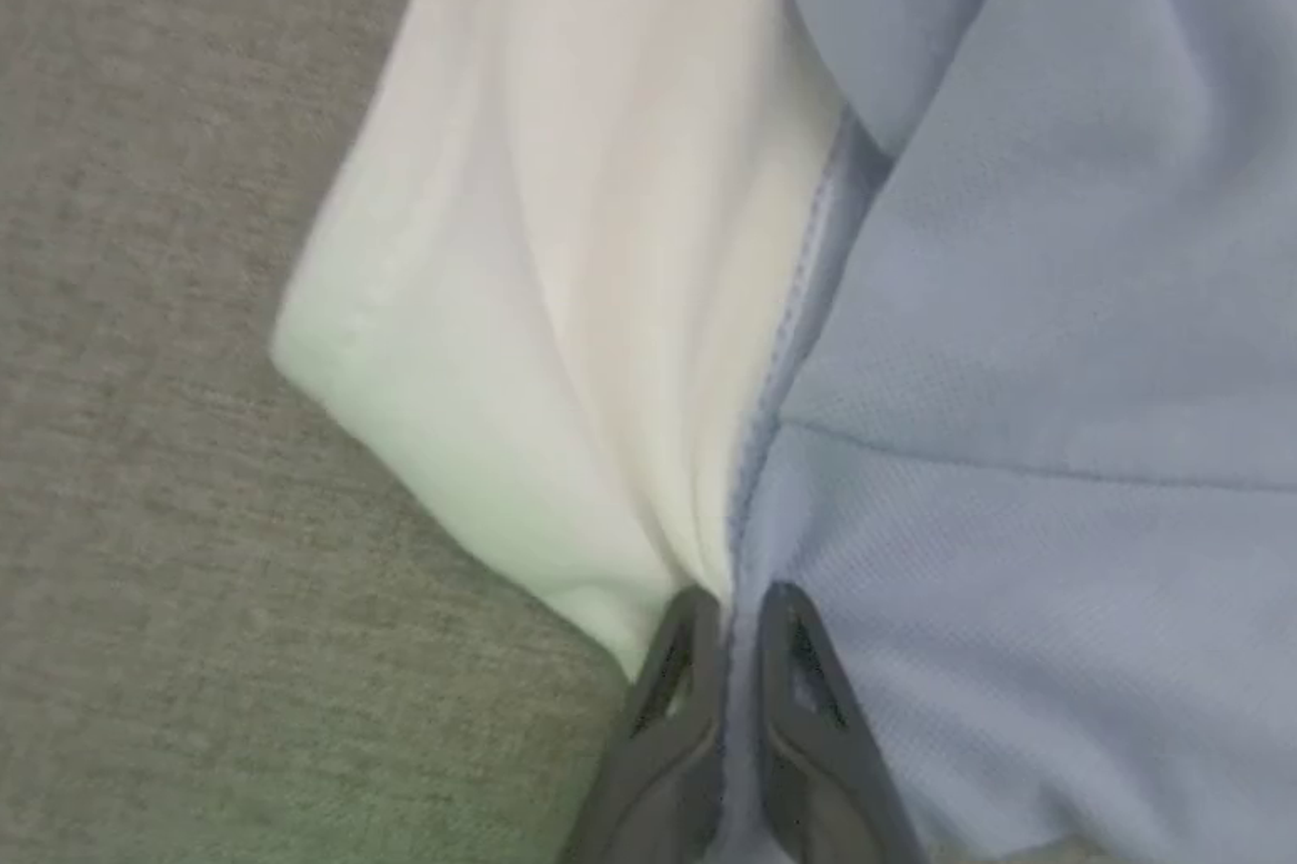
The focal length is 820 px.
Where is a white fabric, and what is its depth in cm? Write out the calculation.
Location: (547, 268)
Opposite edges: (311, 234), (775, 341)
Apparent size = sqrt((775 - 311)^2 + (341 - 234)^2) = 476 px
Physical size: about 6.0 cm
Distance from the camera = focal length * physical size / apparent size = 820 * 6.0 / 476 = 10.3 cm
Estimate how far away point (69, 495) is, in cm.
9.2
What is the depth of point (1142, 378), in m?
0.109
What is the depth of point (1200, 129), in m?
0.112
